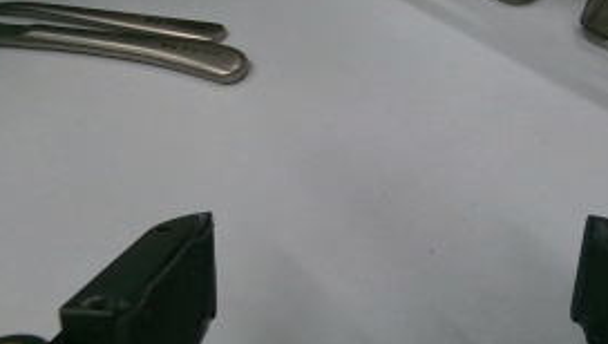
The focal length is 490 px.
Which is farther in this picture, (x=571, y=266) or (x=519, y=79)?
(x=519, y=79)

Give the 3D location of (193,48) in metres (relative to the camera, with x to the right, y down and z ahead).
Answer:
(-0.046, -0.052, 0.214)

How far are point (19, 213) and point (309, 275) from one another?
0.103 meters

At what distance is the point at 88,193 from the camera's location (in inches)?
6.78

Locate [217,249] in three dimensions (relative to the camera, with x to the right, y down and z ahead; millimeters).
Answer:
(-26, 24, 150)

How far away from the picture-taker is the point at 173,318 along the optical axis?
0.075 m

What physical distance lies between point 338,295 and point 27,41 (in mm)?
192

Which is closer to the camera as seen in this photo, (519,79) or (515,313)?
(515,313)

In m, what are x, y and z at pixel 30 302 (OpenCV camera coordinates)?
(-0.080, 0.039, 0.147)

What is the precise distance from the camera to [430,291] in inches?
5.13

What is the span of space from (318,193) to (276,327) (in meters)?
0.047

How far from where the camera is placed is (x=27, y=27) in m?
0.239

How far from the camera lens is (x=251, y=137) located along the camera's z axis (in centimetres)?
18.0

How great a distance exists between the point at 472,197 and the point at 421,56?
74mm

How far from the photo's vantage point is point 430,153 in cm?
16.4

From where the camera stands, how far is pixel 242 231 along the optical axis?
6.01 inches

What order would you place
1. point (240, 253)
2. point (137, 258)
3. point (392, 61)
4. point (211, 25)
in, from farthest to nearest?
point (211, 25)
point (392, 61)
point (240, 253)
point (137, 258)

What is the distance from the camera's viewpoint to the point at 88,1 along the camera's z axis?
0.853ft

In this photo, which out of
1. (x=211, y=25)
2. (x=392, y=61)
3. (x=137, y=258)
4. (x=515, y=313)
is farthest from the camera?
(x=211, y=25)

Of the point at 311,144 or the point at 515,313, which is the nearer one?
the point at 515,313

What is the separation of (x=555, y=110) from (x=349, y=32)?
0.303 feet

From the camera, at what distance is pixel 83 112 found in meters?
0.202

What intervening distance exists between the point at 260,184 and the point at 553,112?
10.7 centimetres
